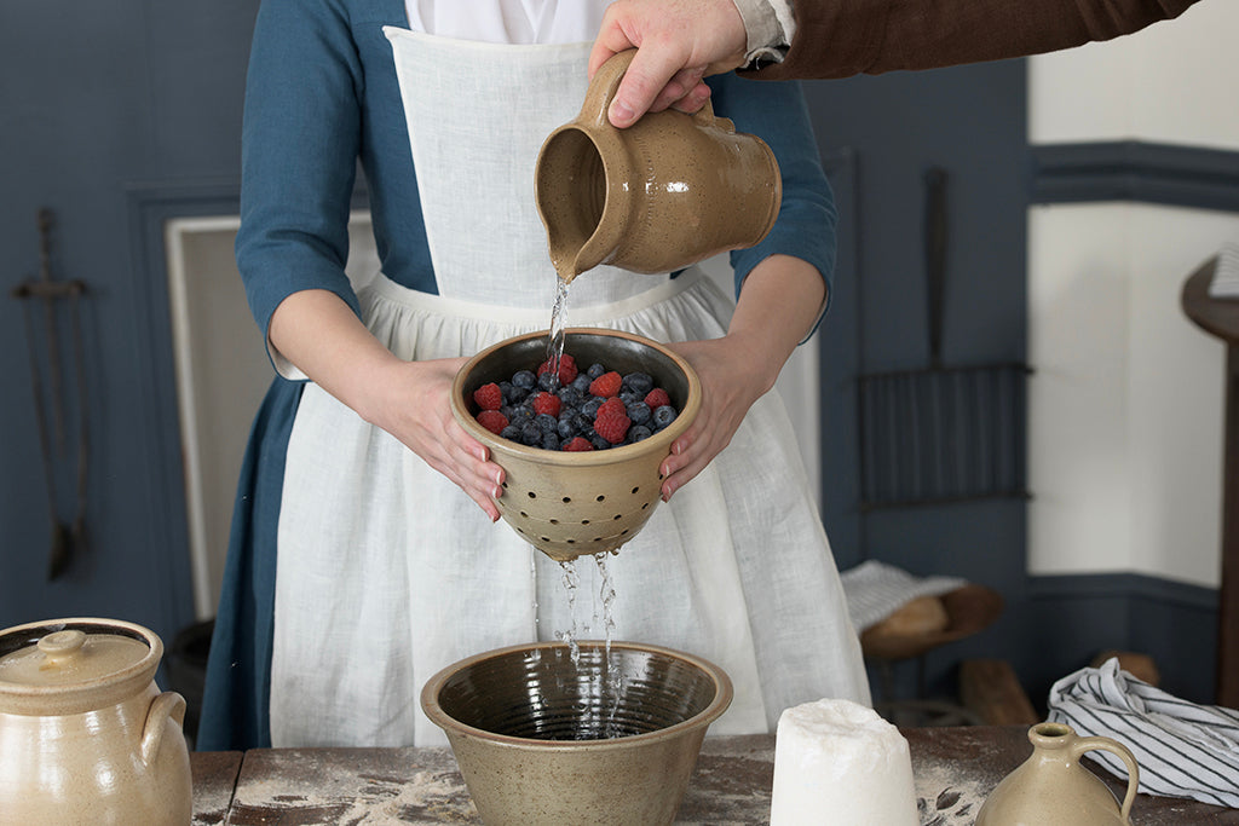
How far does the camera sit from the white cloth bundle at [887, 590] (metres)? 2.84m
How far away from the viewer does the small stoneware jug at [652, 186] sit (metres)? 1.46m
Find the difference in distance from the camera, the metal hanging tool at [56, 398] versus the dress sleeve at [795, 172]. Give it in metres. 1.00m
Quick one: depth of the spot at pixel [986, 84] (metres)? 2.80m
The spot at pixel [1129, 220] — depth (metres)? 2.81m
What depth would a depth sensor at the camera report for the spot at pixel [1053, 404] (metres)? 2.88m
